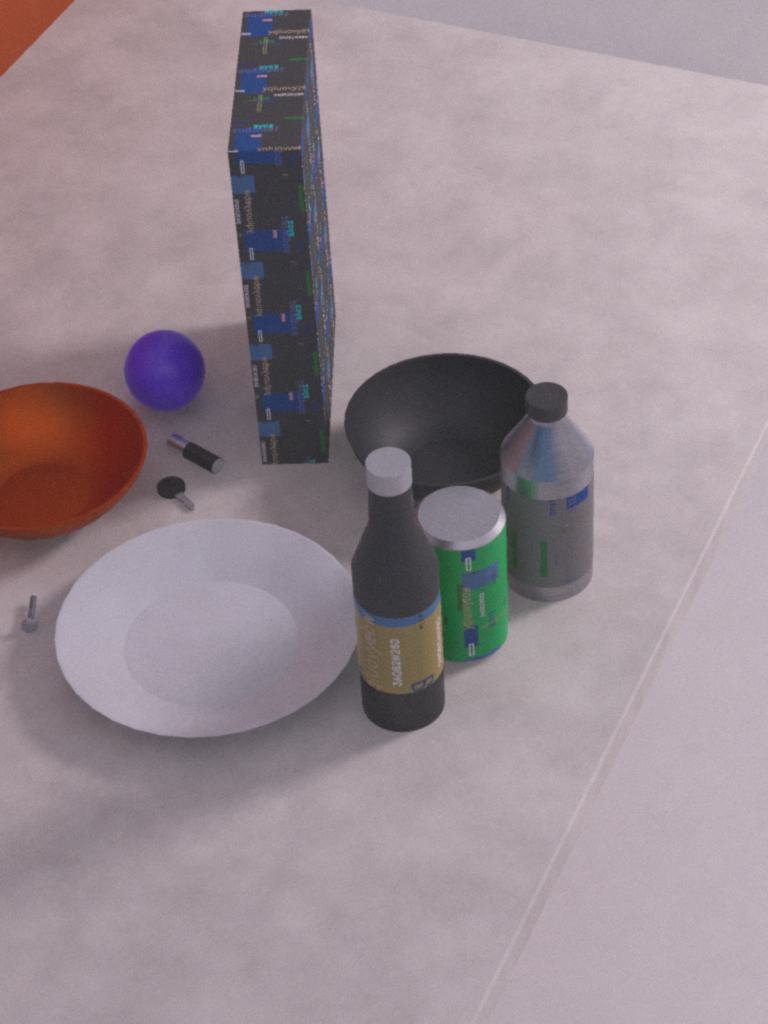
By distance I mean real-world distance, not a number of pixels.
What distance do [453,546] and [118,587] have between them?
0.287 metres

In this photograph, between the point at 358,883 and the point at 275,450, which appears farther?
the point at 275,450

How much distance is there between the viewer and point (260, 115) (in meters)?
1.811

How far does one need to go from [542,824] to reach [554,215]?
0.703m

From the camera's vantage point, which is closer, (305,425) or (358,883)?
(358,883)

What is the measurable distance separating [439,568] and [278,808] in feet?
0.663

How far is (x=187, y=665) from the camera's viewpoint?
1.820 m

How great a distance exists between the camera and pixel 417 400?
1997mm

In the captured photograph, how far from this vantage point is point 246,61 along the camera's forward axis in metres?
1.865

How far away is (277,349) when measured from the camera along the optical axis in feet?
6.244

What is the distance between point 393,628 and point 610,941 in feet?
3.477

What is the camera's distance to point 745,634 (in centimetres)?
298.0

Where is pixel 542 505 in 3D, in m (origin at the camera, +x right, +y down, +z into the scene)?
(0.114, -0.005, 1.789)

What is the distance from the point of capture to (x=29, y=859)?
169.8 cm

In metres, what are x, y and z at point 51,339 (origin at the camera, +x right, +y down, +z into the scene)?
(-0.284, -0.147, 2.117)

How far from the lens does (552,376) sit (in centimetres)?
204.8

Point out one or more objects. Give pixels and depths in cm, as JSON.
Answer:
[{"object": "bowl", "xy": [440, 418], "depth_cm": 199.9}, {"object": "bottle", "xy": [548, 499], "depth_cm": 178.5}]

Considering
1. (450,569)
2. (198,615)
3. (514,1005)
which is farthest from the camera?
(514,1005)
